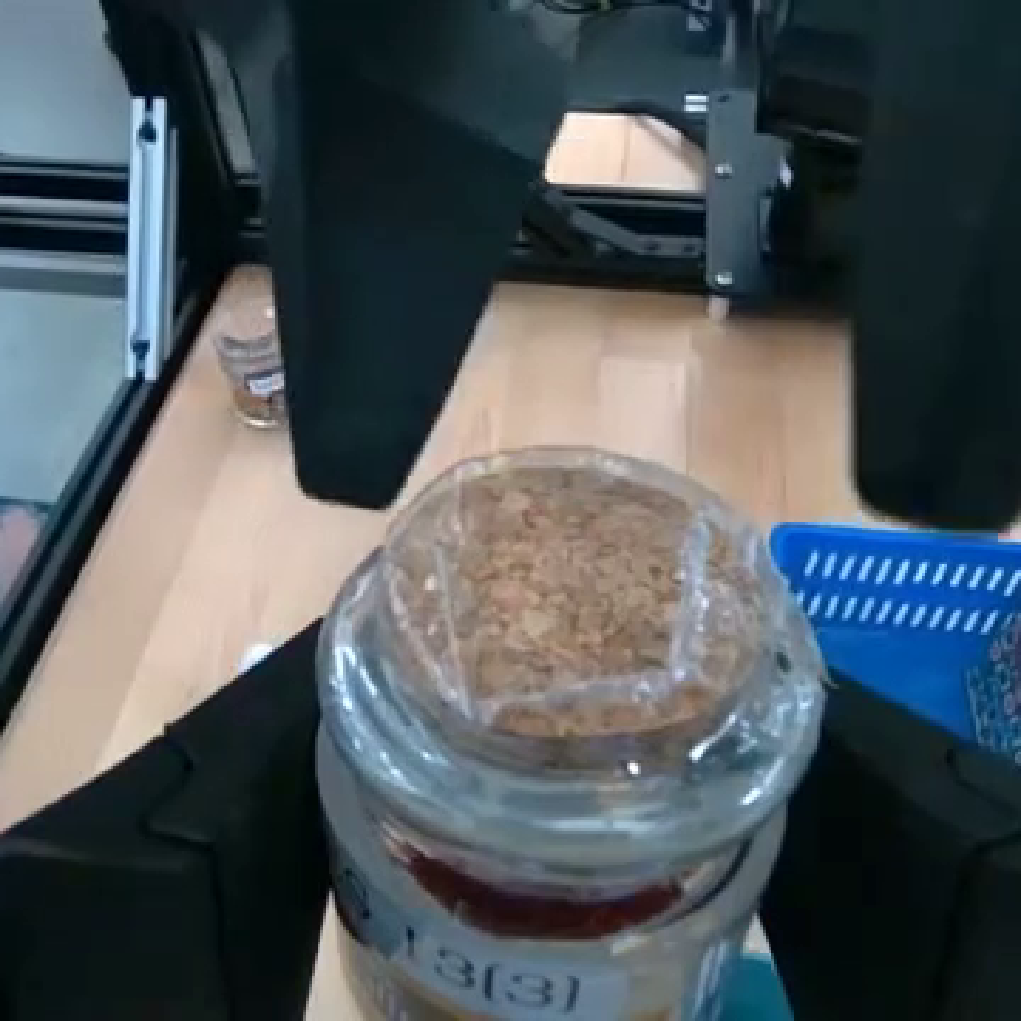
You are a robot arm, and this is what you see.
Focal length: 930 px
Does the cork stopper at [571, 562] measure less than 7 cm from side to side?
Yes
Between the cork stopper at [571, 562] and the spice jar at [571, 667], what's the distance, in centimeters? Round it.
1
If I'm looking through this camera, how far away is the blue tray at [903, 594], in centimeters? Round it.
38
Can you tell how far the cork stopper at [571, 562] is from the camera, in centimeters? Round it.
7
